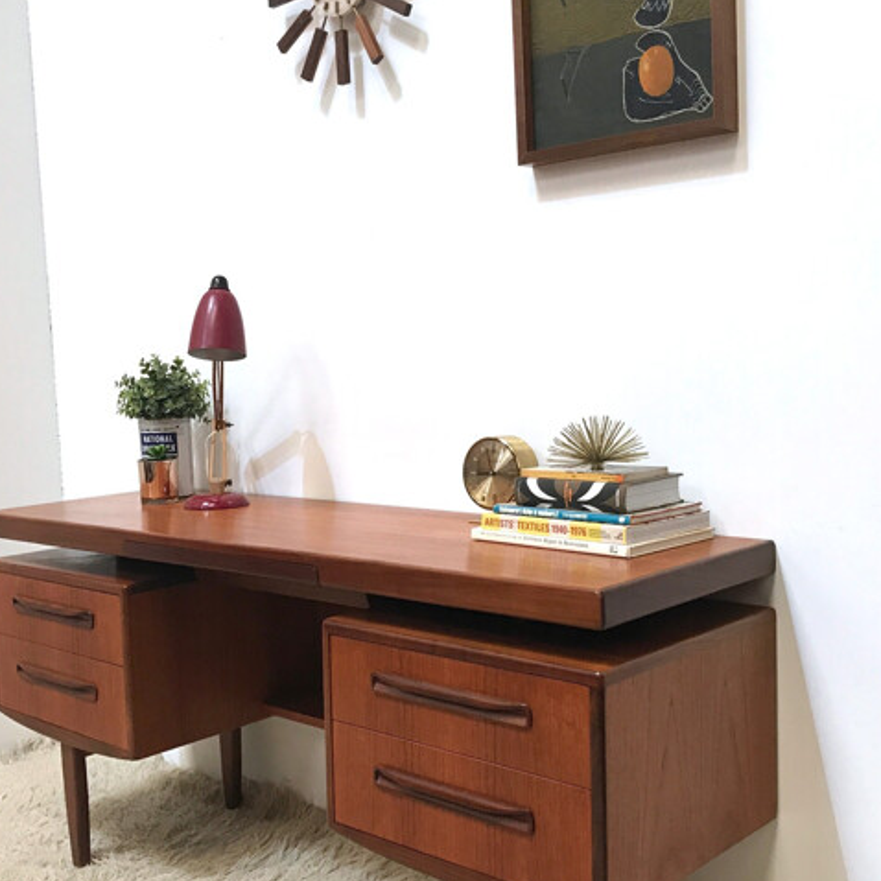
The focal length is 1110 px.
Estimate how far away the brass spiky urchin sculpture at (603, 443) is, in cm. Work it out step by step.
Edge pixels: (547, 452), (639, 434)
Actual size ≈ 14.5 cm
Size in the image = √((639 - 547)² + (452 - 434)²) = 94 px
Depth = focal length · actual size / size in the image = 1110 · 14.5 / 94 = 171.2 cm
